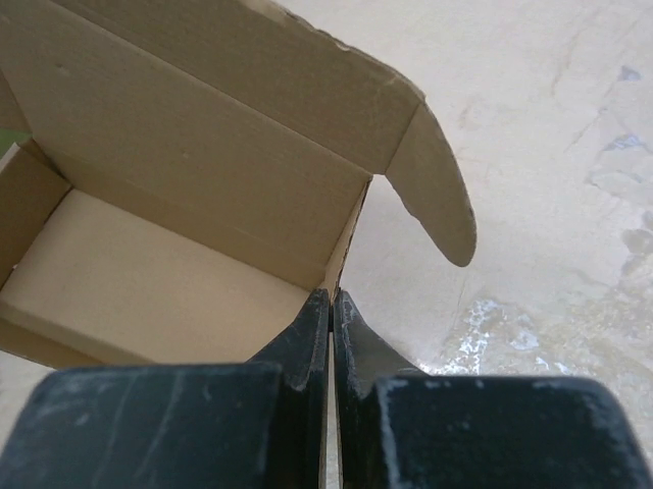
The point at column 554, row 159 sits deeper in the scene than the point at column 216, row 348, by 7 cm.
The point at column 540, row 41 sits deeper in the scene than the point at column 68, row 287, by 12 cm.
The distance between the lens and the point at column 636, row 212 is 28 cm.
